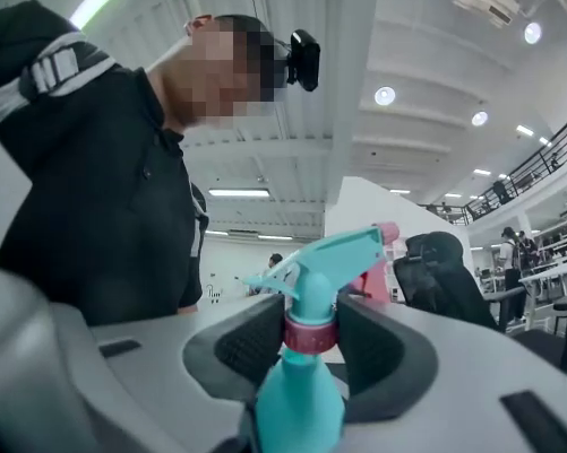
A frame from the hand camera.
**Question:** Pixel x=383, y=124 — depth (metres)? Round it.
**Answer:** 3.72 m.

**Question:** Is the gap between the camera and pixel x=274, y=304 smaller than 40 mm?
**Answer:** No.

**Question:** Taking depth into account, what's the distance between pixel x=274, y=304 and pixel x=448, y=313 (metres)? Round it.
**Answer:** 1.13 m.

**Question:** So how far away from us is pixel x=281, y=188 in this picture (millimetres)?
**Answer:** 3404 mm.

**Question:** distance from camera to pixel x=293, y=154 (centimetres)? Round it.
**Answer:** 215 cm.

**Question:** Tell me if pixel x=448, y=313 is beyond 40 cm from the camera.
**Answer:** Yes.

